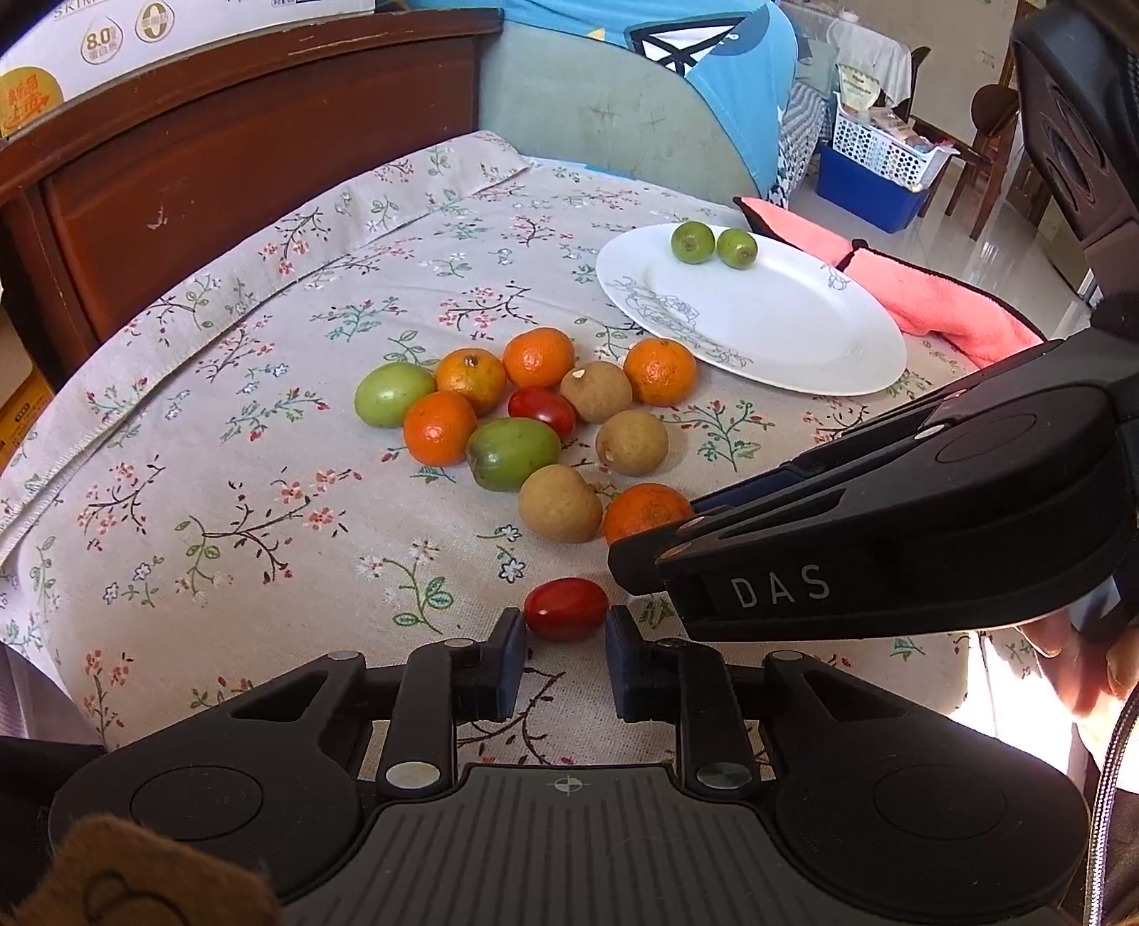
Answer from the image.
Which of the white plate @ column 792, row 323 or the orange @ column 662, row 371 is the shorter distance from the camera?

orange

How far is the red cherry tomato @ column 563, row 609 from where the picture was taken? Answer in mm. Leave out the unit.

160

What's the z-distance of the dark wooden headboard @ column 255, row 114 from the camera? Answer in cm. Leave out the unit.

24.0

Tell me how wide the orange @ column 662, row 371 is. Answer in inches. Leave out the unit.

1.3

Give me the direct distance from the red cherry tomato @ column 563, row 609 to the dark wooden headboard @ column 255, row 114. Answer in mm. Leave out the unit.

364

